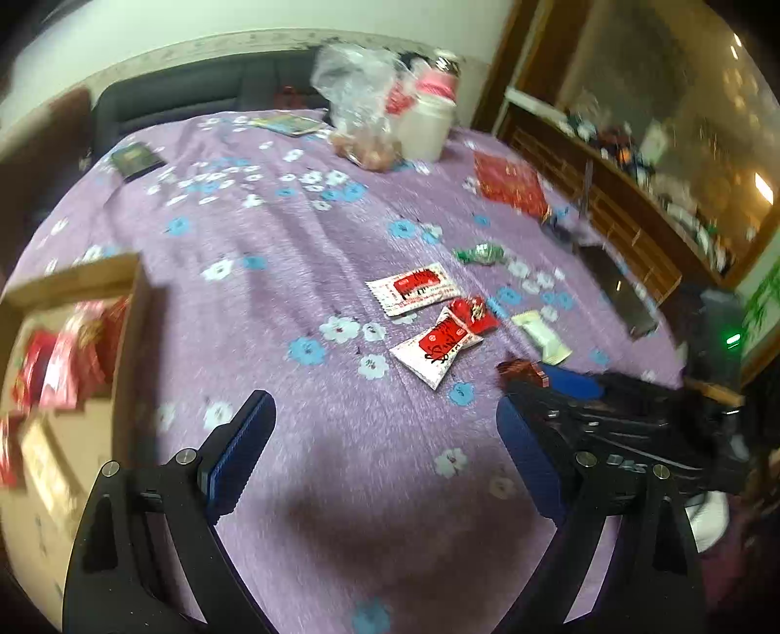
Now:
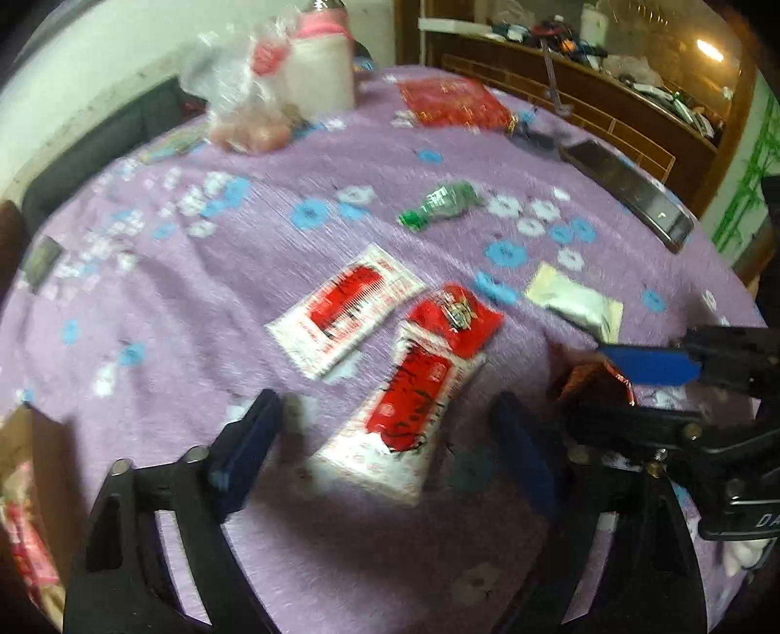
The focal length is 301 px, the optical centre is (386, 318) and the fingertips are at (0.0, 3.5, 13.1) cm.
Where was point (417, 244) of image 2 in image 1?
[462, 269]
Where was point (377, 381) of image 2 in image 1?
[424, 330]
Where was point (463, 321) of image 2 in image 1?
[478, 315]
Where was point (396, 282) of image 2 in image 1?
[446, 286]
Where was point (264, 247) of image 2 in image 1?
[366, 236]
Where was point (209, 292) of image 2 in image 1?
[325, 247]
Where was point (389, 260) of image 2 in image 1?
[445, 273]
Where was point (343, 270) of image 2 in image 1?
[419, 268]
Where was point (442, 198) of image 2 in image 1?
[483, 250]
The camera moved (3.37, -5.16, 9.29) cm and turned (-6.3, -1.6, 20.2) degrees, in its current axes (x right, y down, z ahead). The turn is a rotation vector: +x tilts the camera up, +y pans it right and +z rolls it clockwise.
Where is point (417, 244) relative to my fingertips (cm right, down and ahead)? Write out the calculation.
Match in image 1: (462, 269)
Lens distortion: small
Without the rotation = (462, 269) rotated by (6.3, 1.6, -20.2) degrees = (445, 209)
Disparity in y = 209 - 244 = -35 px
Pixels from centre = 209 - 318 = -109 px
Depth = (focal length * move down - pixels from centre * move ahead) / disparity = (301 * (-5.16) - (-109) * 9.29) / (-35) = (-1553.16 - (-1012.61)) / (-35) = -540.55 / (-35) = 15.4 cm
Right of the camera = (x - centre x) * depth / focal length = (417 - 386) * 15.4 / 301 = 1.6 cm
Down from the camera = (y - centre y) * depth / focal length = (244 - 318) * 15.4 / 301 = -3.8 cm
Offset = (right, down, depth) - fingertips = (1.6, -3.8, 15.4) - (0.0, 3.5, 13.1) = (1.6, -7.3, 2.3) cm
Would the fingertips close on that exact spot? no
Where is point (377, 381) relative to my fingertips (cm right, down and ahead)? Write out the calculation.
Match in image 1: (424, 330)
Lens distortion: small
Without the rotation = (424, 330) rotated by (6.3, 1.6, -20.2) degrees = (429, 282)
Disparity in y = 282 - 381 = -99 px
Pixels from centre = 282 - 318 = -36 px
Depth = (focal length * move down - pixels from centre * move ahead) / disparity = (301 * (-5.16) - (-36) * 9.29) / (-99) = (-1553.16 - (-334.44)) / (-99) = -1218.72 / (-99) = 12.3 cm
Right of the camera = (x - centre x) * depth / focal length = (377 - 386) * 12.3 / 301 = -0.4 cm
Down from the camera = (y - centre y) * depth / focal length = (381 - 318) * 12.3 / 301 = 2.6 cm
Offset = (right, down, depth) - fingertips = (-0.4, 2.6, 12.3) - (0.0, 3.5, 13.1) = (-0.4, -0.9, -0.8) cm
Would the fingertips close on that exact spot? maybe
